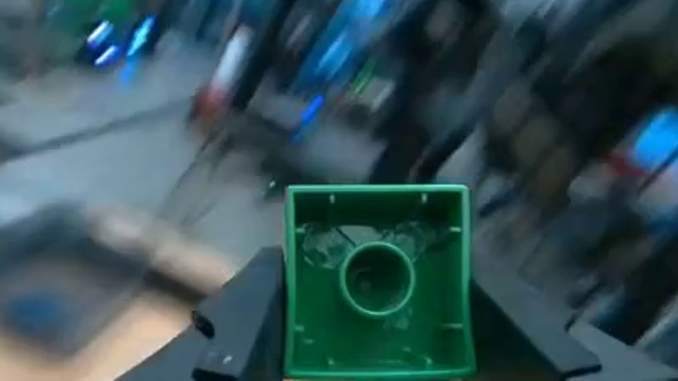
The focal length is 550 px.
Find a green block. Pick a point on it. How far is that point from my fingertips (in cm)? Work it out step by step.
Where the fingertips would meet: at (356, 283), depth ~ 11.0 cm
Green block: at (378, 235), depth ~ 10.1 cm
Forward = object depth - fingertip depth = 10.1 - 11.0 = -0.9 cm
Right of the fingertips ~ 0.3 cm
Down from the fingertips ~ -1.0 cm
Total distance = sqrt(forward**2 + right**2 + down**2) = sqrt((-0.9)**2 + 0.3**2 + (-1.0)**2) = 1.4 cm
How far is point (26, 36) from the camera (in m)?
4.456
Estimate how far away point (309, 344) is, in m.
0.098
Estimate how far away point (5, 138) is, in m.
3.063
